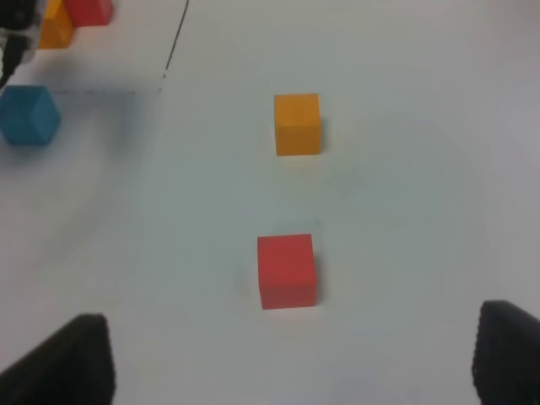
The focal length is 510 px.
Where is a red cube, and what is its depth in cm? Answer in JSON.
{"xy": [287, 270], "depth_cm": 34.5}
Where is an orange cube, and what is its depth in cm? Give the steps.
Pixel: (297, 124)
Endpoints: (296, 94), (299, 154)
Apparent span = √((299 − 296)² + (154 − 94)²) = 60 px
True span ≈ 5.2 cm
Depth = focal length × true span ÷ apparent span = 510 × 5.2 ÷ 60 = 44.2 cm
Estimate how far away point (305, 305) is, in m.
0.368
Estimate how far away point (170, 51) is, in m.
0.547
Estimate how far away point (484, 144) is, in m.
0.469
